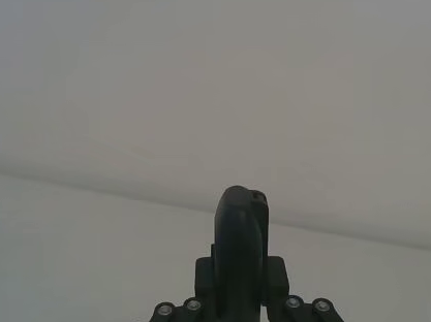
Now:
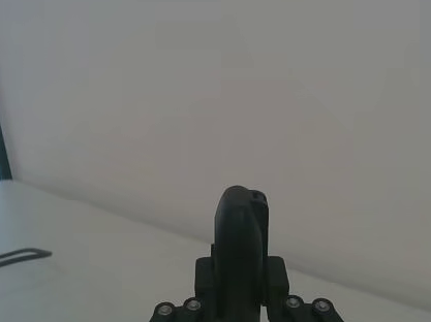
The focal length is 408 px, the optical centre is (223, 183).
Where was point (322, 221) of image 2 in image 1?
[225, 169]
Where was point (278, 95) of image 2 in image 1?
[181, 63]
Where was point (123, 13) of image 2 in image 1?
out of view
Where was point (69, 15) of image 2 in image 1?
out of view
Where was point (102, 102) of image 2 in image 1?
[14, 74]
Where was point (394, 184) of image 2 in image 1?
[278, 132]
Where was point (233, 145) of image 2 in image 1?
[144, 108]
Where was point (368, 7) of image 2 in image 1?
out of view
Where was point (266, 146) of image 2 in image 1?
[173, 107]
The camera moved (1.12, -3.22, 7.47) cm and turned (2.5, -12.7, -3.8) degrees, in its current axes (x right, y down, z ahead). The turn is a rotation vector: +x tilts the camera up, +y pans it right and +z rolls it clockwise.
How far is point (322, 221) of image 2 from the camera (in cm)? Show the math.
Match in image 1: (225, 169)
Lens distortion: small
Corrected for the turn = (225, 169) rotated by (-2.5, 12.7, 3.8) degrees = (317, 190)
Parallax in y = 190 - 221 = -31 px
Pixels from centre = 190 - 183 = 7 px
Depth = (focal length * move down - pixels from centre * move ahead) / parallax = (408 * (-3.22) - 7 * 7.47) / (-31) = (-1313.76 - 52.29) / (-31) = -1366.05 / (-31) = 44.1 cm
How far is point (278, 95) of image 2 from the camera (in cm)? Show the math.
Match in image 1: (181, 63)
Lens distortion: small
Corrected for the turn = (181, 63) rotated by (-2.5, 12.7, 3.8) degrees = (279, 82)
Parallax in y = 82 - 95 = -13 px
Pixels from centre = 82 - 183 = -101 px
Depth = (focal length * move down - pixels from centre * move ahead) / parallax = (408 * (-3.22) - (-101) * 7.47) / (-13) = (-1313.76 - (-754.47)) / (-13) = -559.29 / (-13) = 43.0 cm
